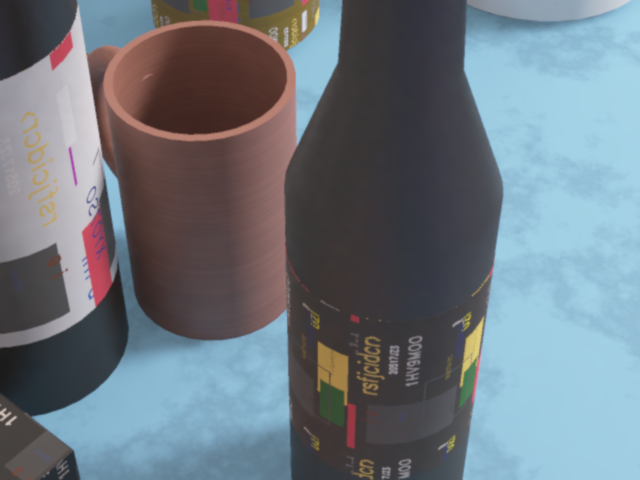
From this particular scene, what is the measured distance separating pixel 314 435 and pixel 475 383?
0.05 meters

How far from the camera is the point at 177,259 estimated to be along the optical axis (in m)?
0.46

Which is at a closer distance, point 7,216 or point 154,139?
point 7,216

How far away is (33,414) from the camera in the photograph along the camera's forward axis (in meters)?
0.47

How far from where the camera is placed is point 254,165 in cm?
43.7

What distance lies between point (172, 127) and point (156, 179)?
61 millimetres

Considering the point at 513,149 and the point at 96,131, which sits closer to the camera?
the point at 96,131

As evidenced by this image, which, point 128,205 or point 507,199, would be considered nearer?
point 128,205

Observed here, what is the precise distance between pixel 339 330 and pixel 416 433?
0.05 meters

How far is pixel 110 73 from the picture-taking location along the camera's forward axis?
1.461 feet

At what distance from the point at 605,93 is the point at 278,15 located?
15.6cm

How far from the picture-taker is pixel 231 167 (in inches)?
17.01

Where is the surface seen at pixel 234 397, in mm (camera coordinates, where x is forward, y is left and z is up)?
(474, 31, -58)

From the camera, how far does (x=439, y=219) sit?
32.9cm

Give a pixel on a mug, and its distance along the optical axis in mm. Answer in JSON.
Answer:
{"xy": [200, 184], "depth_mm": 435}

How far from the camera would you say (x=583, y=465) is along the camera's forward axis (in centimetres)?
45.3

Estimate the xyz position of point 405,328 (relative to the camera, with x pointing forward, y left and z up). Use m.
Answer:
(0.350, -0.023, -0.024)

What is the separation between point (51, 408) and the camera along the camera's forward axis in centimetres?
46.7
